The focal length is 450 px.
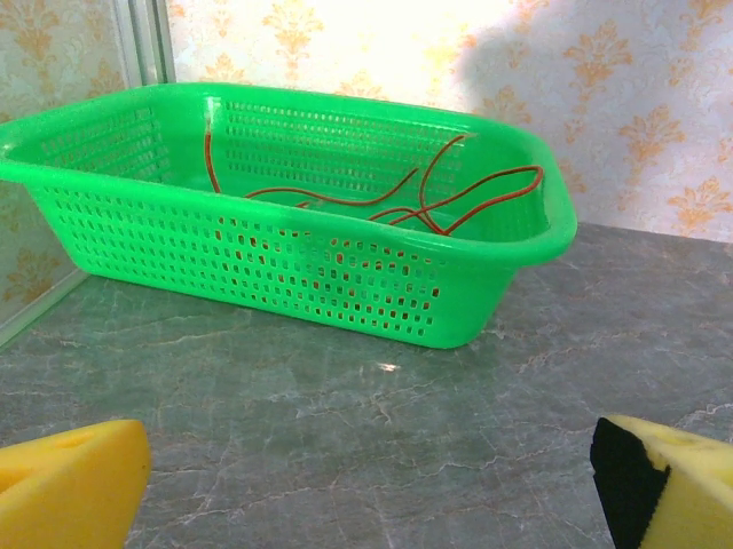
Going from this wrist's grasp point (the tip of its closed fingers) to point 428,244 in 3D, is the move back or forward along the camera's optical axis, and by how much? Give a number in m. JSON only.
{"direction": "forward", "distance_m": 0.121}

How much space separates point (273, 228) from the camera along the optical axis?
239 mm

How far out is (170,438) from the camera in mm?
222

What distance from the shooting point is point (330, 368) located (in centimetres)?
27.1

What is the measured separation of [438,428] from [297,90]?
354mm

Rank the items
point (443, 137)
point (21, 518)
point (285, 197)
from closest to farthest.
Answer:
point (21, 518) → point (443, 137) → point (285, 197)

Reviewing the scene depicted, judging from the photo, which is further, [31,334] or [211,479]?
[31,334]

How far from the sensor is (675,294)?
1.221 feet

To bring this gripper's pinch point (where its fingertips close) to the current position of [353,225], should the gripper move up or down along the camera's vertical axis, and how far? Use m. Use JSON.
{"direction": "up", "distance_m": 0.059}

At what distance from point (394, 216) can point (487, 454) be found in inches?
10.36

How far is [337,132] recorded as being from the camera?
17.61 inches

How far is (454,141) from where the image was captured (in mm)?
426

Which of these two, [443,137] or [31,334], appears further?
[443,137]

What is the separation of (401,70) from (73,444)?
0.436 metres

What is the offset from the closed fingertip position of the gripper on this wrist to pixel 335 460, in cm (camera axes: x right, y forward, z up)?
(-1.4, 12.6, -5.6)

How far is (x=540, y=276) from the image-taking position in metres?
0.380

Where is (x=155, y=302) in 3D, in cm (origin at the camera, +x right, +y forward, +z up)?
(-14.2, 31.0, -1.9)

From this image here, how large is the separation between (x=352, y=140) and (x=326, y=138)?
0.085 ft

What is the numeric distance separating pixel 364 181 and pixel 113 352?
283mm

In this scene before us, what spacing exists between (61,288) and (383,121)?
306mm

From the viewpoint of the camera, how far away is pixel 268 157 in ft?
1.548

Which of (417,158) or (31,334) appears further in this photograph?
(417,158)

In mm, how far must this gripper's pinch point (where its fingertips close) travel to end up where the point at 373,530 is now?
124

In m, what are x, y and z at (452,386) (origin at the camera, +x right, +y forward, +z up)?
(0.055, 0.267, -0.066)

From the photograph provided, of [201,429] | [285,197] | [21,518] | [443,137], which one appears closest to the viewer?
[21,518]

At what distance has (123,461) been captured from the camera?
0.087 meters

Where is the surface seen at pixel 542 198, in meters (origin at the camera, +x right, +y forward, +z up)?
(0.113, 0.279, 0.048)
